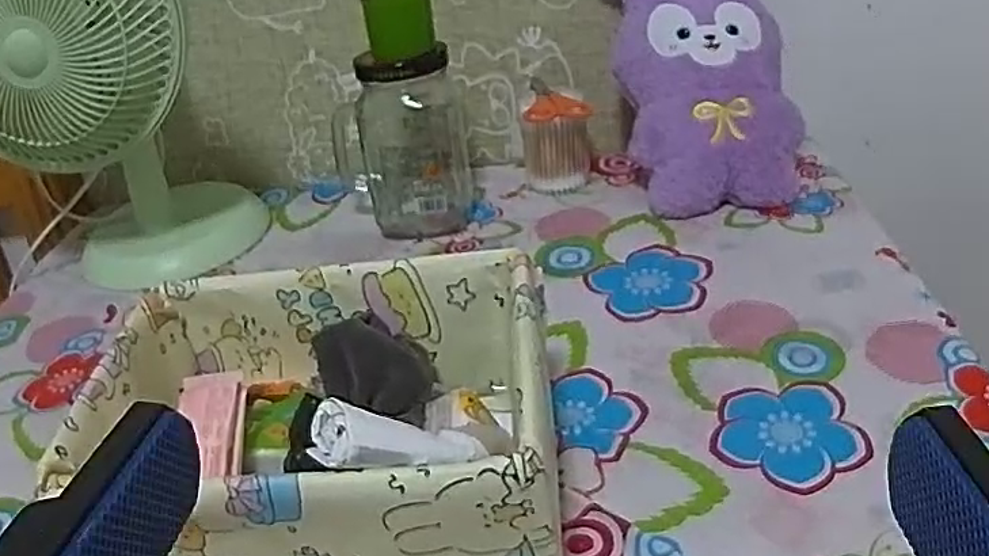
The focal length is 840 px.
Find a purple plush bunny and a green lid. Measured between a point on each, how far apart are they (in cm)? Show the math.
Purple plush bunny: at (718, 129), depth: about 61.0 cm
Green lid: at (400, 12), depth: about 59.0 cm
Gap in the image plane: about 24.7 cm
Depth gap = 61.0 - 59.0 = 2.0 cm
Distance = sqrt(gap in the image plane^2 + depth gap^2) = sqrt(24.7^2 + 2.0^2) = 24.8 cm
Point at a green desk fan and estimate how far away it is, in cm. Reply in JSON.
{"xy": [54, 25], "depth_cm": 48.3}
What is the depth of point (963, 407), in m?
0.385
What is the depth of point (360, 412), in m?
0.272
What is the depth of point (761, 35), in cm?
64.1
